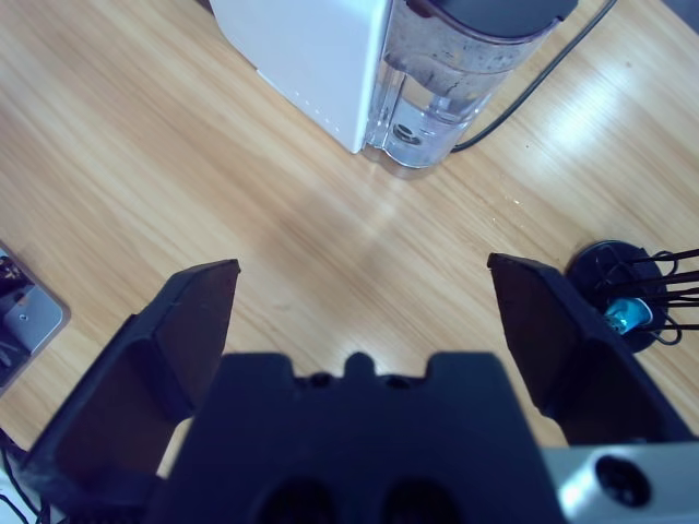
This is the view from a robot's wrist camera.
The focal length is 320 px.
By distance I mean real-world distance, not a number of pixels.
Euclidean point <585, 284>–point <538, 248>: 5.5 cm
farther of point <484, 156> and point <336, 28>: point <484, 156>
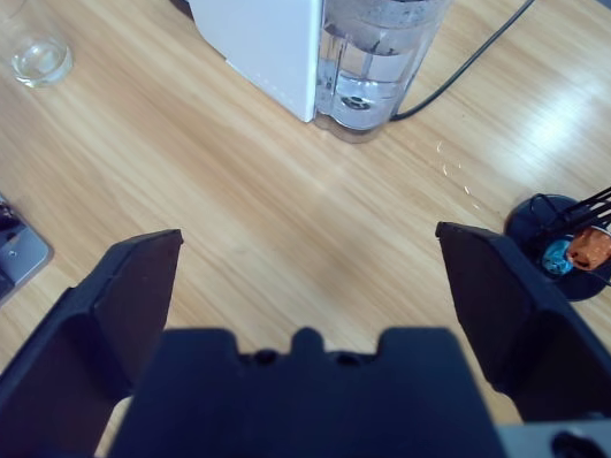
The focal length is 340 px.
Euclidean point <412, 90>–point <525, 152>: 14.3 cm
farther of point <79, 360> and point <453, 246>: point <453, 246>
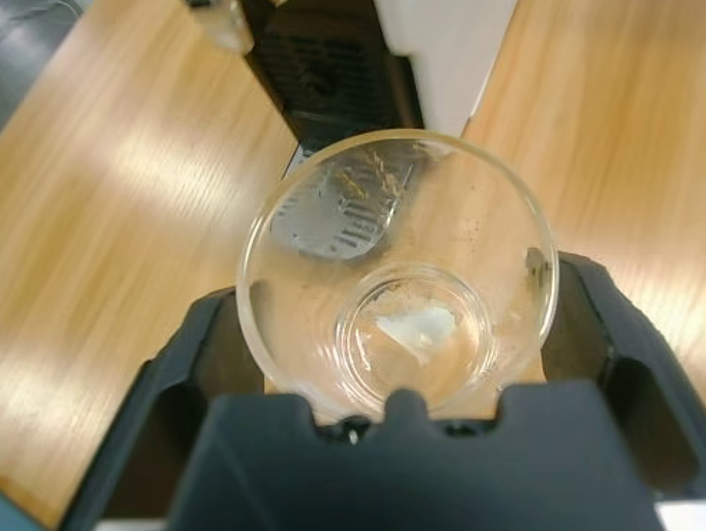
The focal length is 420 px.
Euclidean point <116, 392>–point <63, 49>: 36.4 cm
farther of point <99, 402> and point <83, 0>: point <83, 0>
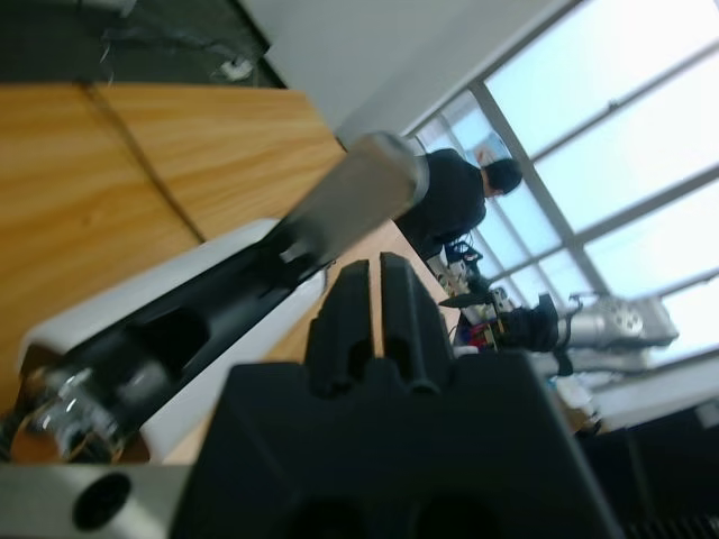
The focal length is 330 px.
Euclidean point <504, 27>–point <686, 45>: 105.6 cm
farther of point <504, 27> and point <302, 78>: point <302, 78>
